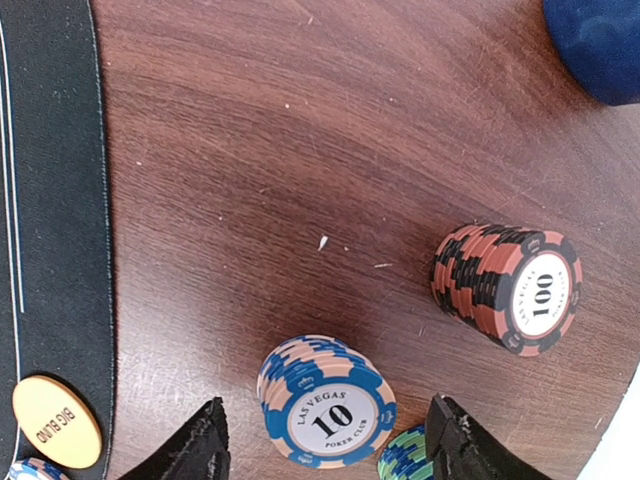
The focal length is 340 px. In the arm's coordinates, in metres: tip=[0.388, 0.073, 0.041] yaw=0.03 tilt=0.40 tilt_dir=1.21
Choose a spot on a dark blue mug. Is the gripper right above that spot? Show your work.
Dark blue mug: at (581, 40)
Where the gripper would land: (330, 419)
Gap right in the picture ≈ 0.121 m
Gap up in the picture ≈ 0.142 m
Picture right, in the arm's axes = (cos(yaw), sin(yaw)) = (cos(0.03), sin(0.03)) = (1.000, 0.030)
Picture up, in the arm's axes = (-sin(yaw), cos(yaw)) = (-0.030, 1.000)
Move = gap right × picture right + gap up × picture up = 0.121 × (1.000, 0.030) + 0.142 × (-0.030, 1.000) = (0.117, 0.146) m
Target = tip + move = (0.388, 0.073) + (0.117, 0.146) = (0.505, 0.219) m
Length of the move = √(0.117² + 0.146²) = 0.187 m
Lined up (within 0.02 m)? 0.187 ≥ 0.02, so no
